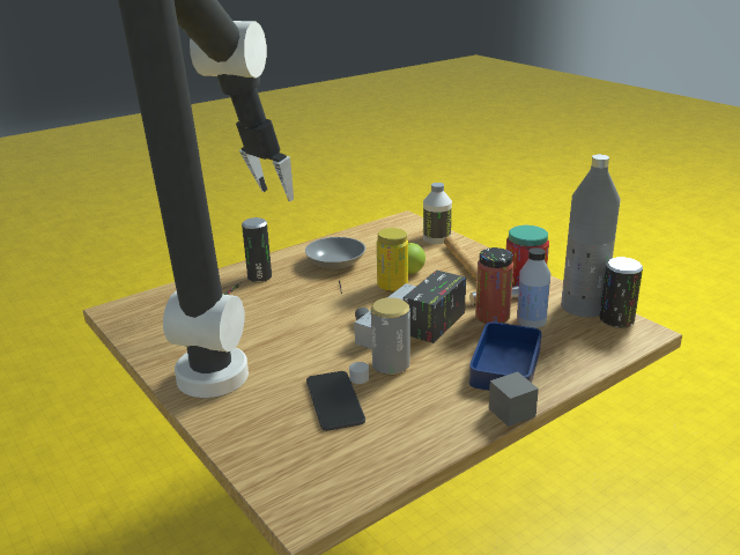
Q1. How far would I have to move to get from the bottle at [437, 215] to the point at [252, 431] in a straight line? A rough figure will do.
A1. 0.8 metres

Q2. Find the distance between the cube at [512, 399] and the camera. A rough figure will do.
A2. 1.1 metres

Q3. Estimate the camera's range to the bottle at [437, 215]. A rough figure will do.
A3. 1.8 metres

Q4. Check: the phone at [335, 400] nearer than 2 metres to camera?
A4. yes

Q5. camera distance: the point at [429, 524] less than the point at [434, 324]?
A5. no

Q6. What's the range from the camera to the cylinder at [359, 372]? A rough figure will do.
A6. 1.3 metres

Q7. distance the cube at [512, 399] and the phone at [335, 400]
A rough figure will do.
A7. 0.3 metres

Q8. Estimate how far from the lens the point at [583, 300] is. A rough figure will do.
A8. 1.4 metres

